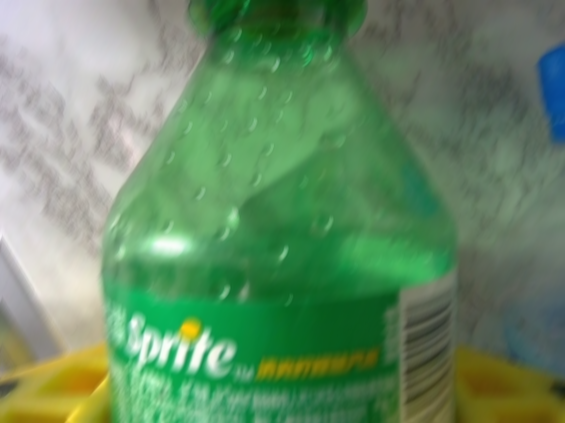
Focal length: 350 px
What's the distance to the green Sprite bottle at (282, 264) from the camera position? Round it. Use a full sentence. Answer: The green Sprite bottle at (282, 264) appears at a camera distance of 5 cm.
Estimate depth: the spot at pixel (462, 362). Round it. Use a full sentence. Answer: The spot at pixel (462, 362) lies at roughly 7 cm from the camera.
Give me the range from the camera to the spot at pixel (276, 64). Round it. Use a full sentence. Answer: In this image, the depth of the spot at pixel (276, 64) is roughly 7 cm.
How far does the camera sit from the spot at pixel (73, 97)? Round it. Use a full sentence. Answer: The spot at pixel (73, 97) has a depth from the camera of 9 cm.
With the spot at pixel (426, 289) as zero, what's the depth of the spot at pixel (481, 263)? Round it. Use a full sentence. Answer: The additional distance from the camera to the spot at pixel (481, 263), beyond the spot at pixel (426, 289), is 5 cm.
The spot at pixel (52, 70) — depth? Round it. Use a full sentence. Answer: The picture puts the spot at pixel (52, 70) at a depth of 9 cm.
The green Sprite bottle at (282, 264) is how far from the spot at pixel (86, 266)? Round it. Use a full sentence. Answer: Taking depth into account, the spot at pixel (86, 266) and the green Sprite bottle at (282, 264) are 7 cm apart.
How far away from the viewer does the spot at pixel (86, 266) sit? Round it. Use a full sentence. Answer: The distance between the camera and the spot at pixel (86, 266) comes out to 10 cm.
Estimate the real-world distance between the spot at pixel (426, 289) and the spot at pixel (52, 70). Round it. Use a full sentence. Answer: As the crow flies, the spot at pixel (426, 289) to the spot at pixel (52, 70) is 10 cm.
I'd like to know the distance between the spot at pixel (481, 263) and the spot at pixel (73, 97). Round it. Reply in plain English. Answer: Straight-line distance, the spot at pixel (481, 263) to the spot at pixel (73, 97): 12 cm.
